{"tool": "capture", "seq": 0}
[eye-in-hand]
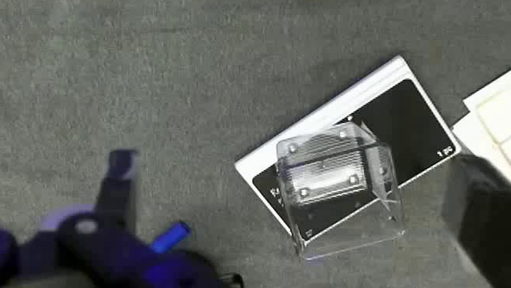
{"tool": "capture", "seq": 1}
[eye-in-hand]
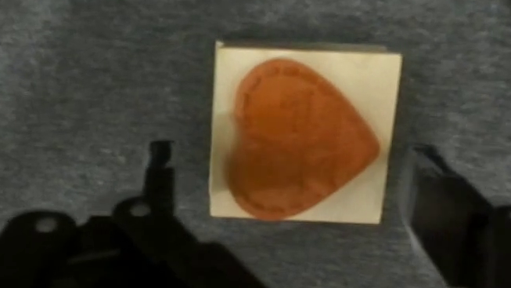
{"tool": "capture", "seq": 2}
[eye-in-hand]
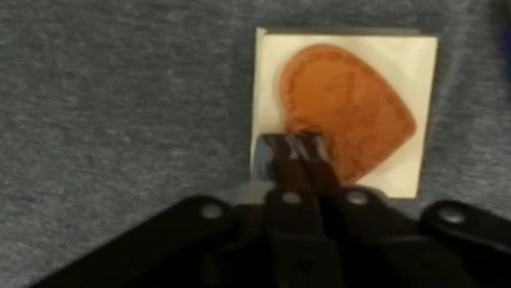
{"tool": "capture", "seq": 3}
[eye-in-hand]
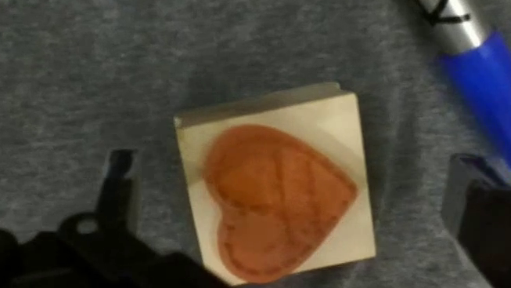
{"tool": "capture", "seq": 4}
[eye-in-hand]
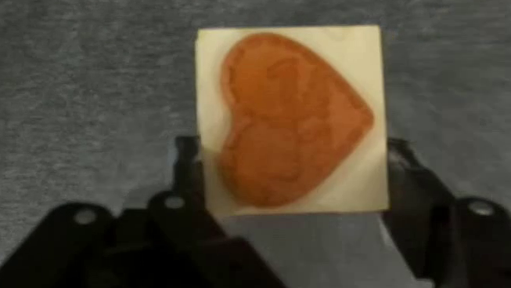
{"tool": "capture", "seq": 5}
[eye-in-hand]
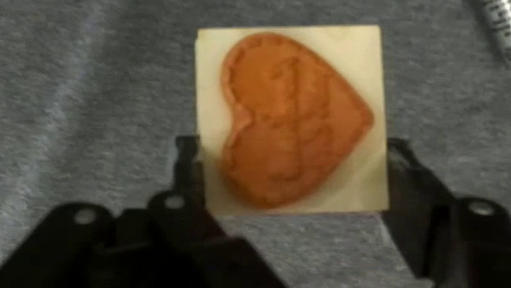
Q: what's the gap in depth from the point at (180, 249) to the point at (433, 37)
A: 0.149 m
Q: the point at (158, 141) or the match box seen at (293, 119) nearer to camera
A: the match box seen at (293, 119)
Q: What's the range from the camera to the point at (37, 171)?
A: 0.271 m
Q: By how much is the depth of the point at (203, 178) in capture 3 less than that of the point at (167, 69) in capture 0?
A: 0.399 m
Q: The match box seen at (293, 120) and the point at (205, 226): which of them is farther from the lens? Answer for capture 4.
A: the match box seen at (293, 120)
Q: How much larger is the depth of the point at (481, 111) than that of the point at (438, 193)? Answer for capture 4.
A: 0.105 m
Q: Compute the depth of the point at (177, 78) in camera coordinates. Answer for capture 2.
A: 0.188 m
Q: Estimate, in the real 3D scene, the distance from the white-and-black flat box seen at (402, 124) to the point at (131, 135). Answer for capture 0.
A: 0.275 m
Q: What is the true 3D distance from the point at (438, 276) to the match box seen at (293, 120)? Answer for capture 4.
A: 0.051 m
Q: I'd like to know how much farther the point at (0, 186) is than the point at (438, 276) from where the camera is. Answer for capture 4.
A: 0.089 m
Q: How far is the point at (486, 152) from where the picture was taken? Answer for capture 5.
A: 0.268 m
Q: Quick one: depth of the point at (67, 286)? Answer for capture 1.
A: 0.108 m
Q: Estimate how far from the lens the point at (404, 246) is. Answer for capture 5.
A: 0.156 m
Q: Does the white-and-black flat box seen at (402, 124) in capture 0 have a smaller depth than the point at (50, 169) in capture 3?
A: no
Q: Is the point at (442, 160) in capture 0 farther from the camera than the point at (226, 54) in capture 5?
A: yes
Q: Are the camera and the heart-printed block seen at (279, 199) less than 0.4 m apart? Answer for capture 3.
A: yes
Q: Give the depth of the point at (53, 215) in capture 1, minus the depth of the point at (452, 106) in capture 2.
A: -0.089 m
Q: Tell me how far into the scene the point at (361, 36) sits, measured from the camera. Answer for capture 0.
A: 0.564 m
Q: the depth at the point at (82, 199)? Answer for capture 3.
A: 0.177 m
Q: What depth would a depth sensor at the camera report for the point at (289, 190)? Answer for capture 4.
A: 0.155 m
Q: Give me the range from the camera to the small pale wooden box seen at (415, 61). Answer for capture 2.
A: 0.174 m
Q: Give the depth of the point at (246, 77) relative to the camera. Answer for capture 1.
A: 0.164 m
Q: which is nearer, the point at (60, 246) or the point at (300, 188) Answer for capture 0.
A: the point at (60, 246)
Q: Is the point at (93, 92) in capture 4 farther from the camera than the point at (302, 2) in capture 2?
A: yes
